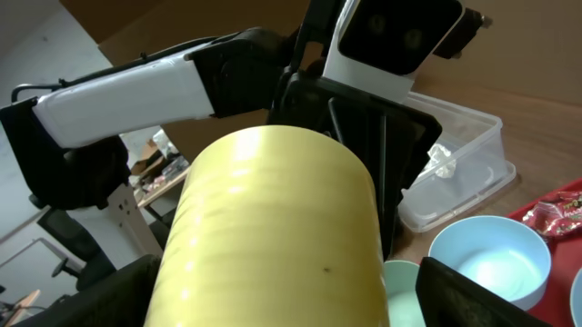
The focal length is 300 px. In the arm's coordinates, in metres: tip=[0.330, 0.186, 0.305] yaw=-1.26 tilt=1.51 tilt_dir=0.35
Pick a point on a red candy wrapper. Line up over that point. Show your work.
Red candy wrapper: at (555, 217)
Where the gripper would land: (287, 271)
Error right in the image ~ 0.200 m
Error up in the image ~ 0.215 m
Image right, in the arm's axes = (cos(yaw), sin(yaw)) = (cos(-1.26), sin(-1.26)) = (0.306, -0.952)
Image up, in the arm's axes = (-sin(yaw), cos(yaw)) = (0.952, 0.306)
Move = error right * image right + error up * image up = 0.200 * (0.306, -0.952) + 0.215 * (0.952, 0.306) = (0.266, -0.125) m
Target = tip + move = (0.330, 0.186) + (0.266, -0.125) = (0.596, 0.061) m
Length of the move = sqrt(0.266**2 + (-0.125)**2) = 0.294 m
Lined up before moving (within 0.02 m)? 0.294 >= 0.02, so no
